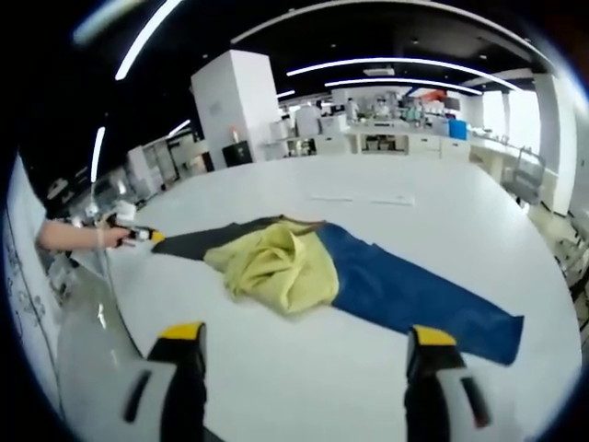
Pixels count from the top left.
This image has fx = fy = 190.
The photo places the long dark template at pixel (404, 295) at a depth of 24.4 centimeters.
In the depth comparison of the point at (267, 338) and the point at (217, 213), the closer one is the point at (267, 338).
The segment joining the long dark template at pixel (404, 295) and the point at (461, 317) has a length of 9.8 centimeters.
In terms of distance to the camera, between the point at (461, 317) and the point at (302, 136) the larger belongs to the point at (302, 136).
